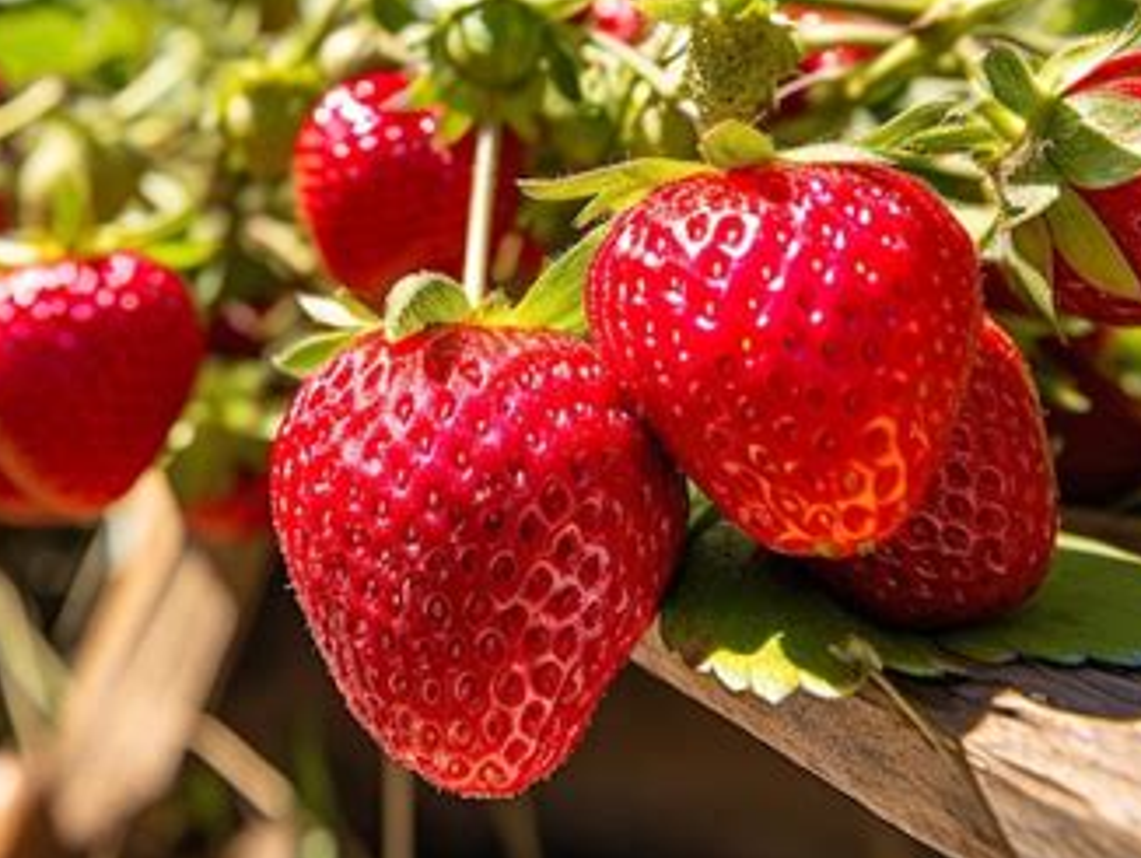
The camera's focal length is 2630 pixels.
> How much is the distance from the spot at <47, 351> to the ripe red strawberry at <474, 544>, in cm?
Approximately 8.9 cm.
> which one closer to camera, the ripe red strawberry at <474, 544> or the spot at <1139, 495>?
The ripe red strawberry at <474, 544>.
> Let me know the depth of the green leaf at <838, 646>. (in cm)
Approximately 22.4 cm.
